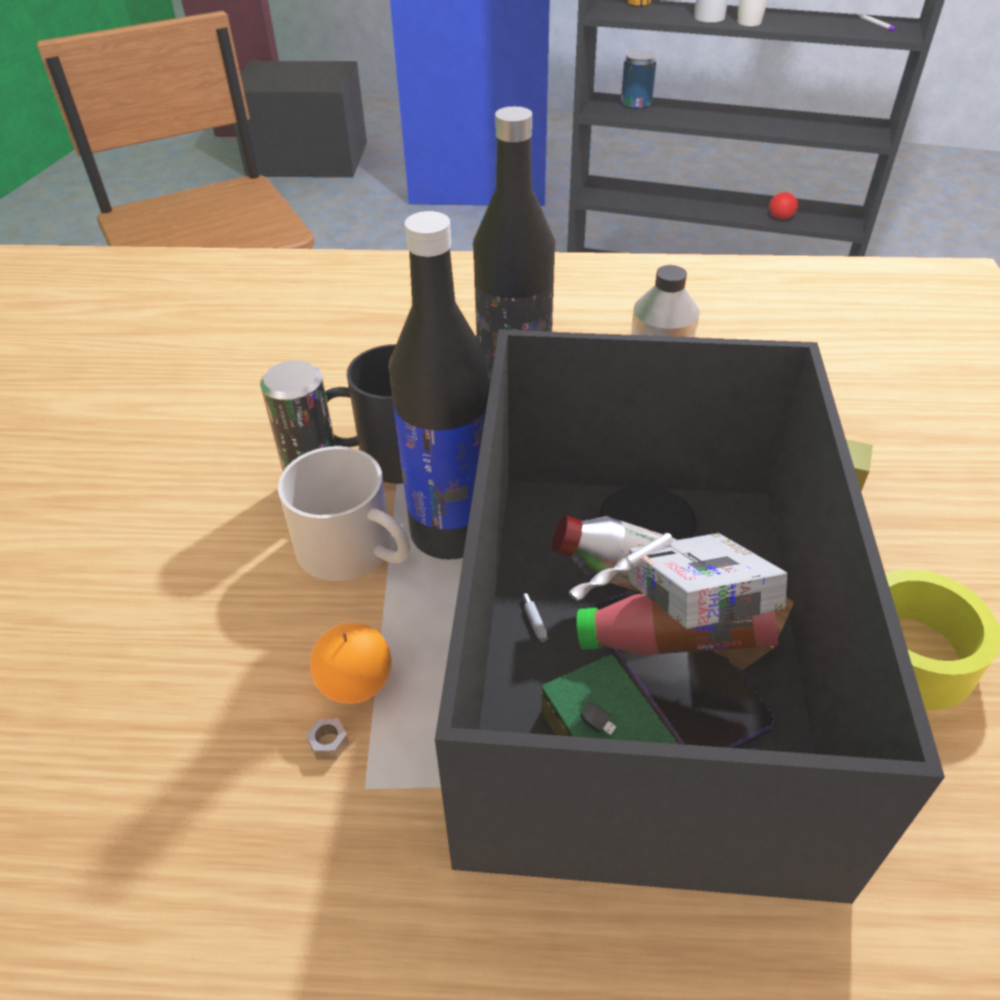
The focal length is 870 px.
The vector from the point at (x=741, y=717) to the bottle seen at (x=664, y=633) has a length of 9.6 cm.
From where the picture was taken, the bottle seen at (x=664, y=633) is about 61.2 cm away.
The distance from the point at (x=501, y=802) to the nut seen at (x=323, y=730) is 19.5 cm.
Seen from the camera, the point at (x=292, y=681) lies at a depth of 68.1 cm.
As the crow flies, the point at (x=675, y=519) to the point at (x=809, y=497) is 11.6 cm.
